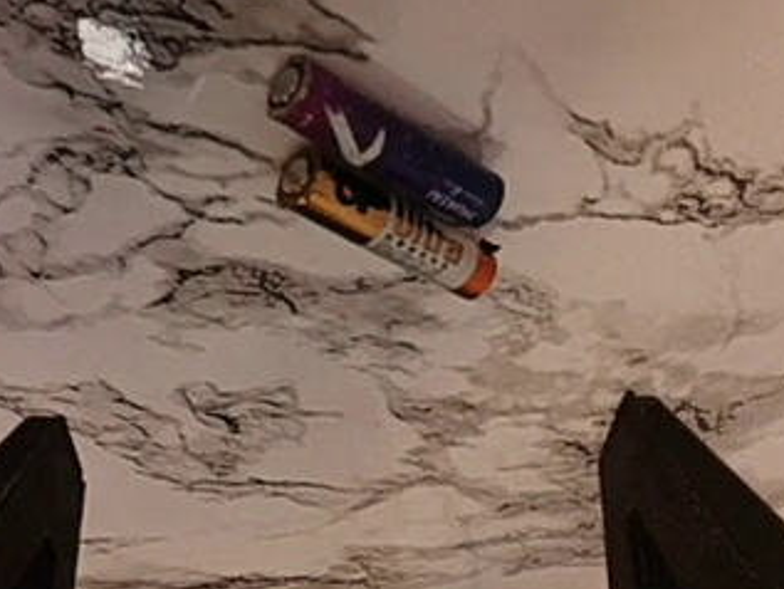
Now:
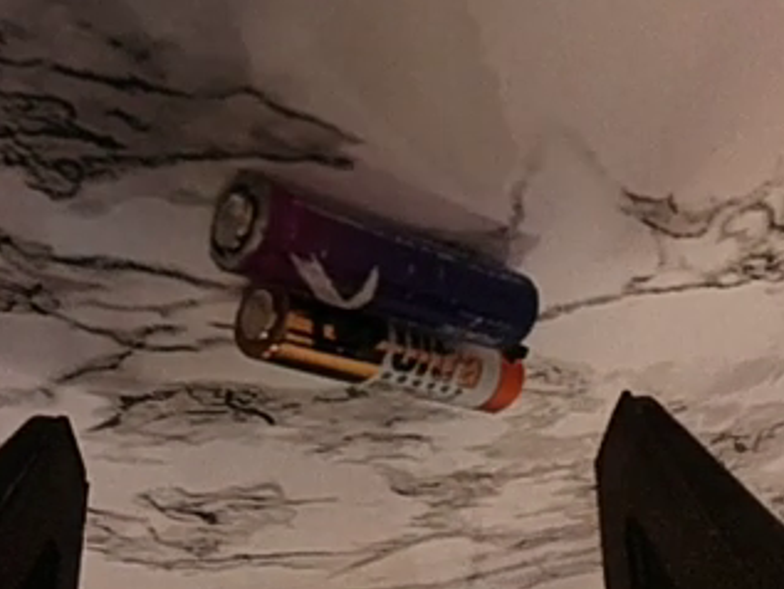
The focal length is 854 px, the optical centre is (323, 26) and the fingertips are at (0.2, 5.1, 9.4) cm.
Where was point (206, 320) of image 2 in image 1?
[254, 193]
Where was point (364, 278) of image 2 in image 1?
[375, 135]
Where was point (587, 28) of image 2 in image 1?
out of view
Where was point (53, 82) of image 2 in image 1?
out of view
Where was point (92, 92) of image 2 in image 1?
out of view
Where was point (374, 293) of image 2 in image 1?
[381, 150]
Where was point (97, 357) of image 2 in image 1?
[166, 225]
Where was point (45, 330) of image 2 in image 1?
[131, 193]
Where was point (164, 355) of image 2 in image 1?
[218, 226]
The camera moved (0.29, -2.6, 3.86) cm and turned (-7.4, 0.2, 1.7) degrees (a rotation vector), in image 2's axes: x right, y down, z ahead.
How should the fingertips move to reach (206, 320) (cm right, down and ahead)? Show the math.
In image 1: (254, 193)
Lens distortion: small
Without the rotation = (254, 193) rotated by (7.4, -0.2, -1.7) degrees = (255, 83)
Shift in y = 83 - 320 = -237 px
Pixels from centre = 83 - 26 = 57 px
Depth = (focal length · move down - pixels from centre · move ahead) / shift = (854 · (-2.6) - 57 · 3.86) / (-237) = (-2220.4 - 220.02) / (-237) = -2440.42 / (-237) = 10.3 cm
Right of the camera ≈ -1.5 cm
Down from the camera ≈ 3.7 cm
From the fingertips = (right, down, depth) - fingertips = (-1.5, 3.7, 10.3) - (0.2, 5.1, 9.4) = (-1.7, -1.4, 0.9) cm
Between the fingers? maybe
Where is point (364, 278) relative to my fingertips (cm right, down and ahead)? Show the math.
In image 1: (375, 135)
Lens distortion: small
Without the rotation = (375, 135) rotated by (7.4, -0.2, -1.7) degrees = (373, 23)
Shift in y = 23 - 278 = -255 px
Pixels from centre = 23 - 26 = -3 px
Depth = (focal length · move down - pixels from centre · move ahead) / shift = (854 · (-2.6) - (-3) · 3.86) / (-255) = (-2220.4 - (-11.58)) / (-255) = -2208.82 / (-255) = 8.7 cm
Right of the camera = (x - centre x) · depth / focal length = (364 - 323) · 8.7 / 854 = 0.4 cm
Down from the camera = (y - centre y) · depth / focal length = (278 - 26) · 8.7 / 854 = 2.6 cm
From the fingertips = (right, down, depth) - fingertips = (0.4, 2.6, 8.7) - (0.2, 5.1, 9.4) = (0.2, -2.5, -0.7) cm
Between the fingers? no
